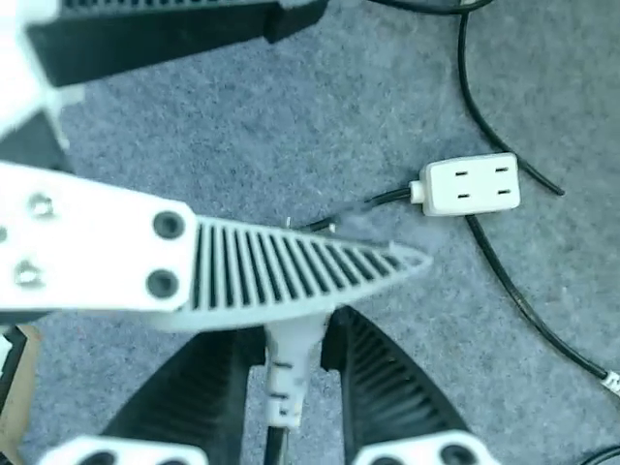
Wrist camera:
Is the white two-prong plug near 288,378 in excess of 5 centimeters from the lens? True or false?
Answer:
true
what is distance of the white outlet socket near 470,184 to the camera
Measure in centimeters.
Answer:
25.3 centimeters
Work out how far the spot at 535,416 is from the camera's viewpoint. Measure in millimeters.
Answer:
259 millimeters
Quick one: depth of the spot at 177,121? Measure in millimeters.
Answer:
242 millimeters
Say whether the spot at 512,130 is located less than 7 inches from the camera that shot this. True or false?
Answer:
false
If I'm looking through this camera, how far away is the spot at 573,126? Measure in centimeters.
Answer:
26.6 centimeters
